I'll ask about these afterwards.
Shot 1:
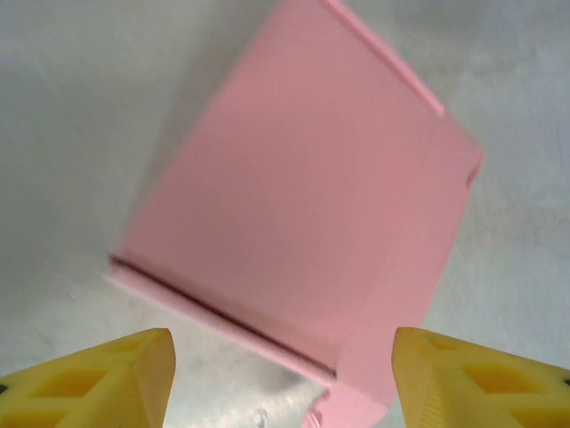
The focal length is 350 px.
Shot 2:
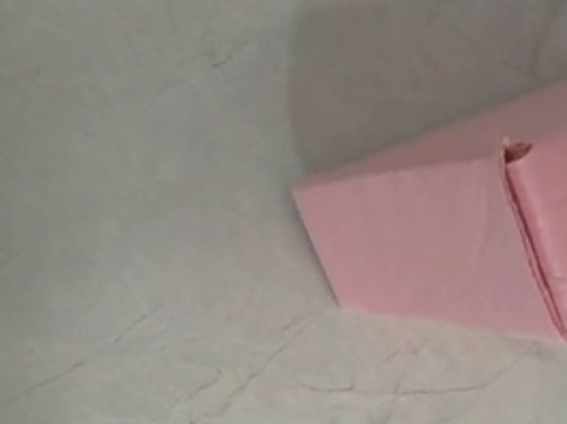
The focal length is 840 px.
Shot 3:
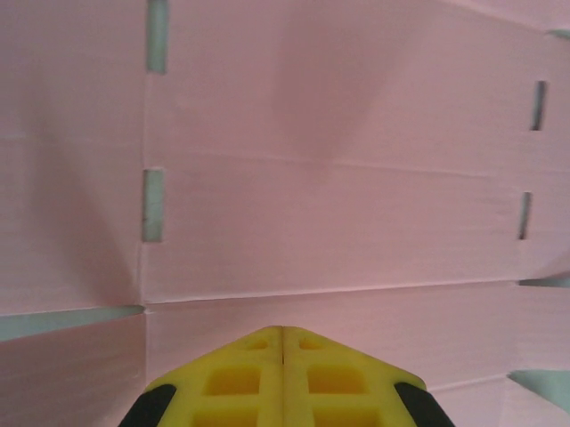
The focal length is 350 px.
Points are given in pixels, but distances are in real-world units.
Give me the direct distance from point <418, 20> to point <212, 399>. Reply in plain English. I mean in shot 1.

Taking depth into account, point <418, 20> and point <212, 399> are 0.270m apart.

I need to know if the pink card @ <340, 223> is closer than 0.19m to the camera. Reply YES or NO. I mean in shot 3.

YES

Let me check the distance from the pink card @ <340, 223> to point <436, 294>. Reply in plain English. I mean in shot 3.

A string stretched from the pink card @ <340, 223> to point <436, 294> would measure 0.053m.

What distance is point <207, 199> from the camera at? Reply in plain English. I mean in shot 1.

From the lens, point <207, 199> is about 0.130m away.

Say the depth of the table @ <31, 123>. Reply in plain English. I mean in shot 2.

The table @ <31, 123> sits 0.242m from the camera.

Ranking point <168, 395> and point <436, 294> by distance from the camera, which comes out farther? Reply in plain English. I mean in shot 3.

Between point <436, 294> and point <168, 395>, the one that lies farther from the camera is point <436, 294>.

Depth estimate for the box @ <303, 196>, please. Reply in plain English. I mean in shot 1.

Measured from the camera, the box @ <303, 196> is 0.146m away.

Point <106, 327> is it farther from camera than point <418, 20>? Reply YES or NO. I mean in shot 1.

NO

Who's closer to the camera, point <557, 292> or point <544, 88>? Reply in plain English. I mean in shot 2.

Between point <557, 292> and point <544, 88>, the one that comes first in depth is point <557, 292>.

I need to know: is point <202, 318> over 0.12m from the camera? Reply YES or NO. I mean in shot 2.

YES

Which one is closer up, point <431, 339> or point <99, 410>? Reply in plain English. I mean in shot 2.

Looking at point <431, 339> and point <99, 410>, what sits nearer the lens is point <99, 410>.

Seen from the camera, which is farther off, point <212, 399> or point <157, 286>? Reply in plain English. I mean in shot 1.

Of point <212, 399> and point <157, 286>, the one with the larger depth is point <212, 399>.

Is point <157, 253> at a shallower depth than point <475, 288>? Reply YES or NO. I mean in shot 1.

YES

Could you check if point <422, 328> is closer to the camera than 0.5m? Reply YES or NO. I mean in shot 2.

YES

